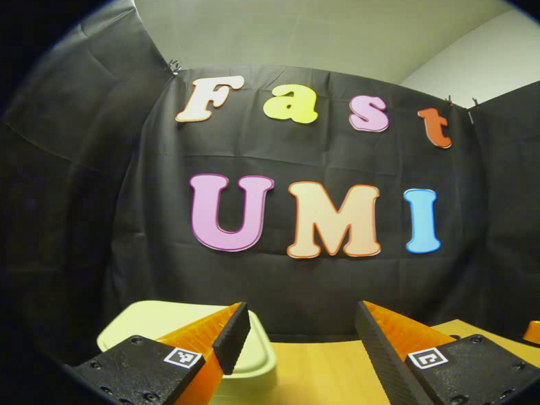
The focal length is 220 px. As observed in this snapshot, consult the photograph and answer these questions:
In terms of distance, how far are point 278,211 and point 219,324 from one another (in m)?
0.611

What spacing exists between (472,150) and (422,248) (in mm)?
589

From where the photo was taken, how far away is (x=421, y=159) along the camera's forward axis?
2.294 feet

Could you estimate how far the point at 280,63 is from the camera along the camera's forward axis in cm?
165.1

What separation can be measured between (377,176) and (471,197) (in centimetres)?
44.5

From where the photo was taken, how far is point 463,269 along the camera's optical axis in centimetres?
55.9

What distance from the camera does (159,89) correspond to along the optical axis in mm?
810

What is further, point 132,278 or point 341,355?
point 132,278

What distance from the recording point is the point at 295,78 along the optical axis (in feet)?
2.716

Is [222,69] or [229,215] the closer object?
[229,215]

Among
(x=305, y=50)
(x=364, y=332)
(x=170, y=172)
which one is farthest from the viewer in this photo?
(x=305, y=50)

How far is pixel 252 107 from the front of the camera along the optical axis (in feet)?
2.643

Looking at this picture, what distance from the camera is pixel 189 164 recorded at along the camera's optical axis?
2.515ft

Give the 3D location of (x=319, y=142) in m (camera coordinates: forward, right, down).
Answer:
(0.764, 0.180, -0.255)

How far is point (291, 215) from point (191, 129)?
1.822 ft

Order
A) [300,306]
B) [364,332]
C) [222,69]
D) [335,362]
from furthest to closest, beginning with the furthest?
[222,69]
[300,306]
[335,362]
[364,332]

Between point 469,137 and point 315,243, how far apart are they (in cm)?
91.4

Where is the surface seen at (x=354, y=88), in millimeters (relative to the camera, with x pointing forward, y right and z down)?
(796, 353, -590)

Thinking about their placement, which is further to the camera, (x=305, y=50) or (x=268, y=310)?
(x=305, y=50)

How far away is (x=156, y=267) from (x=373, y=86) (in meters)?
1.277

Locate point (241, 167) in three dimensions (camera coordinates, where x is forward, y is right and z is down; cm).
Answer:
(75.0, -10.3, -13.7)

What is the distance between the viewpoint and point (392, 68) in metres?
1.364

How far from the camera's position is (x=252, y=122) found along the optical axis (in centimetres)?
78.8
